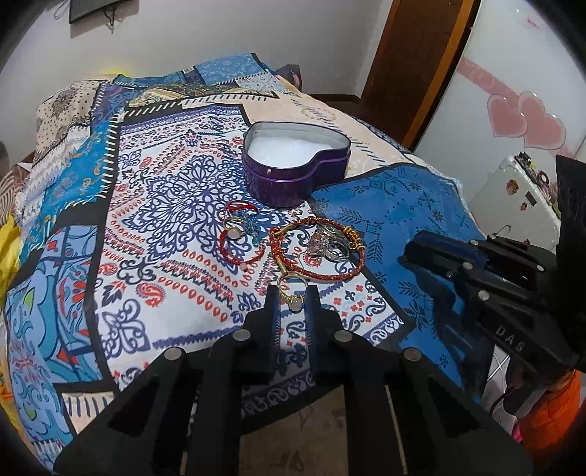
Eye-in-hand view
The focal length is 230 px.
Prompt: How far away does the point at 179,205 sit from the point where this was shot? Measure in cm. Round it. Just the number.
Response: 16

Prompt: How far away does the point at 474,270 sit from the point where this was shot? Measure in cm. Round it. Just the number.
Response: 10

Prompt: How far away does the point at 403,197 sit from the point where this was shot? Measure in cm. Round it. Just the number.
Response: 19

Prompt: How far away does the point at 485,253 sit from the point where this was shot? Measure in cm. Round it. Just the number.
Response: 12

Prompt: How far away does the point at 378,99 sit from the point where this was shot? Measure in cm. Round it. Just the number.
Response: 169

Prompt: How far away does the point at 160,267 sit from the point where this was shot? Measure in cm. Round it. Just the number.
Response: 11

